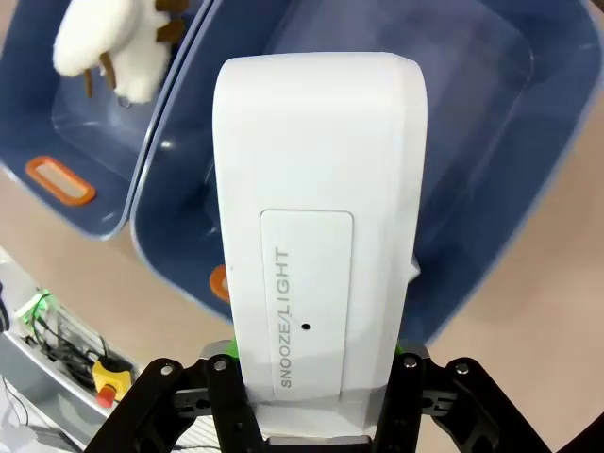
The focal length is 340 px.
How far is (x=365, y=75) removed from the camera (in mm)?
70

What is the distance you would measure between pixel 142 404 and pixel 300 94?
0.311ft

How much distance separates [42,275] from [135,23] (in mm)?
389

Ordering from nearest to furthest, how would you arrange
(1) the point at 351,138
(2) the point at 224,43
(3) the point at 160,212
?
(1) the point at 351,138 < (2) the point at 224,43 < (3) the point at 160,212

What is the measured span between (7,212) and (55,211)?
285mm

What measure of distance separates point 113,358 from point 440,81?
76.6cm

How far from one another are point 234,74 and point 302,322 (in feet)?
0.213

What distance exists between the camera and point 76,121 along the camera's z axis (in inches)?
11.57

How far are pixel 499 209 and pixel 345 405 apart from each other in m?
0.150

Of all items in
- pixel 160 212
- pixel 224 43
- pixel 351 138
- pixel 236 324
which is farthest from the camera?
pixel 160 212

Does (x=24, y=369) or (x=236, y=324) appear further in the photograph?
(x=24, y=369)

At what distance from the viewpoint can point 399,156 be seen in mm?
73

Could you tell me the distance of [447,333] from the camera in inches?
11.71

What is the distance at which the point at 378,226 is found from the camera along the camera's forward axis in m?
0.079

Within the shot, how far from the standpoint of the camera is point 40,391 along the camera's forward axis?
0.739 m

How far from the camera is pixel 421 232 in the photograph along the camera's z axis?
25.9 cm

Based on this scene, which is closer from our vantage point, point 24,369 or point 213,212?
point 213,212

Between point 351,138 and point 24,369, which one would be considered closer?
point 351,138

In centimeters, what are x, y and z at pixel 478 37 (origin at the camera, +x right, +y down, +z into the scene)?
(13.4, -14.9, 20.6)

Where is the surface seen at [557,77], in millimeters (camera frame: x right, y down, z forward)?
(162, -98, 157)

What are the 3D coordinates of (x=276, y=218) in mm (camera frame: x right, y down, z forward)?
(-6, -3, 79)

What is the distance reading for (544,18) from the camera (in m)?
0.150

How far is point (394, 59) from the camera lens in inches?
2.79
